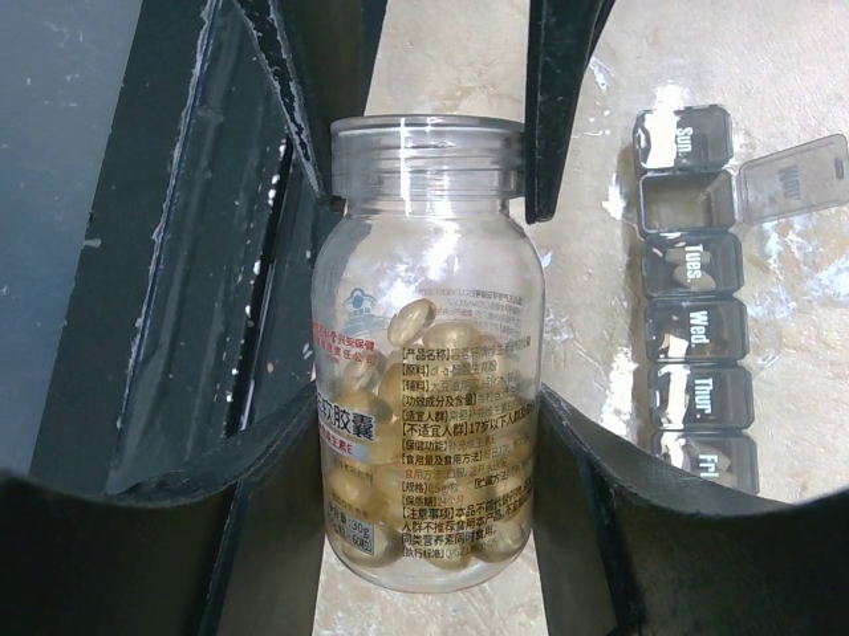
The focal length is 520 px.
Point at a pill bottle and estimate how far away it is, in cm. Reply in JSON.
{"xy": [427, 398], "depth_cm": 9.7}
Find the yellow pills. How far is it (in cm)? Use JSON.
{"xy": [414, 318], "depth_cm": 9.5}
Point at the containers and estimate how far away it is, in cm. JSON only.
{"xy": [690, 312], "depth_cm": 22.0}
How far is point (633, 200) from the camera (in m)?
0.251
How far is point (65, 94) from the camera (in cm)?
31.1
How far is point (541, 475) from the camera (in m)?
0.120
